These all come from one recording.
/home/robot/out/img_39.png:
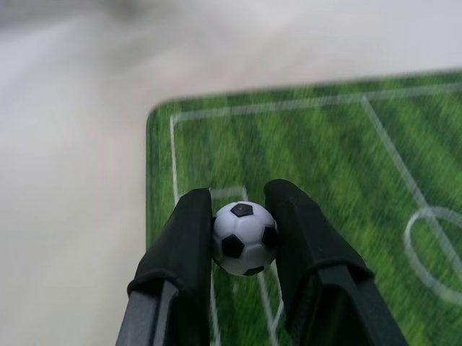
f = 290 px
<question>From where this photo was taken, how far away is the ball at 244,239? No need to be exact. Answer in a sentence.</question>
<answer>Measured from the camera, the ball at 244,239 is 79 millimeters away.</answer>
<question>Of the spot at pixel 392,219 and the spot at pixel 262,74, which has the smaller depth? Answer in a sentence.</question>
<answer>In this photo, of the spot at pixel 392,219 and the spot at pixel 262,74, the one closer to the camera is the spot at pixel 392,219.</answer>
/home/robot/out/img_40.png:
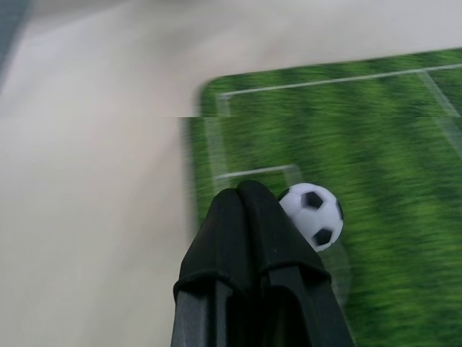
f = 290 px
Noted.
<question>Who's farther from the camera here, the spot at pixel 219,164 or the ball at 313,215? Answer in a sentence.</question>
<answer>Depth comparison of the spot at pixel 219,164 and the ball at 313,215: the farther is the spot at pixel 219,164.</answer>
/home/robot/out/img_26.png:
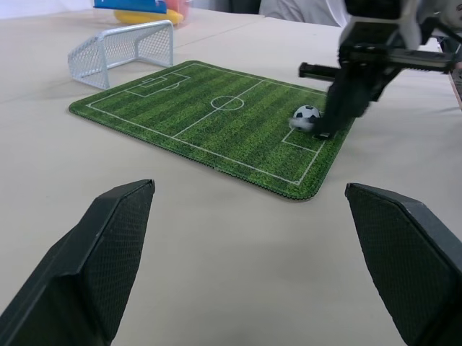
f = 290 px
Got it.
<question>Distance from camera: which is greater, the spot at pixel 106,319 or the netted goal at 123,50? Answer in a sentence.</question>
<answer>Comparing the netted goal at 123,50 and the spot at pixel 106,319, the more distant object is the netted goal at 123,50.</answer>
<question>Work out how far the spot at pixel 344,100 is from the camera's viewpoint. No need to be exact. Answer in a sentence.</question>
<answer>Seen from the camera, the spot at pixel 344,100 lies at a depth of 216 millimeters.</answer>
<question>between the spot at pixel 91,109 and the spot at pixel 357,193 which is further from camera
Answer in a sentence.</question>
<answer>Between the spot at pixel 91,109 and the spot at pixel 357,193, the greater distance from the camera belongs to the spot at pixel 91,109.</answer>
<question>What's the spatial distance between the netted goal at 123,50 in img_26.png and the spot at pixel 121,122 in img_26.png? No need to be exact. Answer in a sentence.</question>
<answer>The real-world distance between the netted goal at 123,50 in img_26.png and the spot at pixel 121,122 in img_26.png is approximately 159 millimeters.</answer>
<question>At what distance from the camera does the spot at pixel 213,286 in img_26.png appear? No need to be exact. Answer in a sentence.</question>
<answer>The spot at pixel 213,286 in img_26.png is at a depth of 125 millimeters.</answer>
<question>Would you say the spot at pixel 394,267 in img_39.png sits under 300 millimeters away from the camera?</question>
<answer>yep</answer>
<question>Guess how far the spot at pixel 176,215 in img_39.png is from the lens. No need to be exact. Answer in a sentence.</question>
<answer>From the lens, the spot at pixel 176,215 in img_39.png is about 78 millimeters away.</answer>
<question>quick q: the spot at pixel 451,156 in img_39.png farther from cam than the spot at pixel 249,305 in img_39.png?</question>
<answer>yep</answer>
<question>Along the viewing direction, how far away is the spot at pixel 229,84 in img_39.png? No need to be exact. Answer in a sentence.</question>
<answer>The scene depth at the spot at pixel 229,84 in img_39.png is 177 millimeters.</answer>
